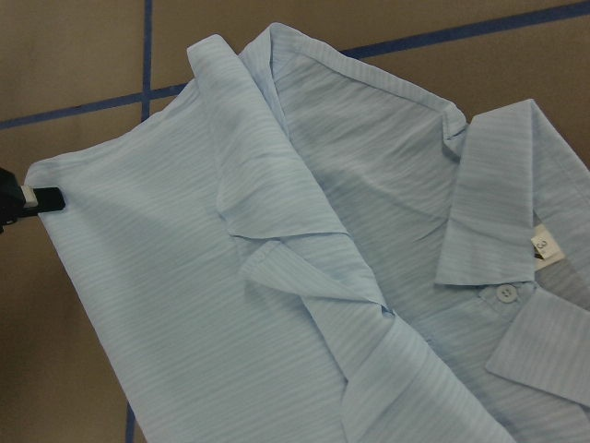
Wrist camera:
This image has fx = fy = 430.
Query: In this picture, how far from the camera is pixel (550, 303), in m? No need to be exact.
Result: 0.27 metres.
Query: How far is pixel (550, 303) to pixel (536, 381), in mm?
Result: 49 millimetres.
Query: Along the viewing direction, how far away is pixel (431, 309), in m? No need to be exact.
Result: 0.30 metres.
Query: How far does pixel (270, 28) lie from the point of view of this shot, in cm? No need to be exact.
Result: 36 centimetres.
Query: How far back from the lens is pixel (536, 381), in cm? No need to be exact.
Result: 26 centimetres.
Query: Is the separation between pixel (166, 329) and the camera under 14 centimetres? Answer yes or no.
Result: No.
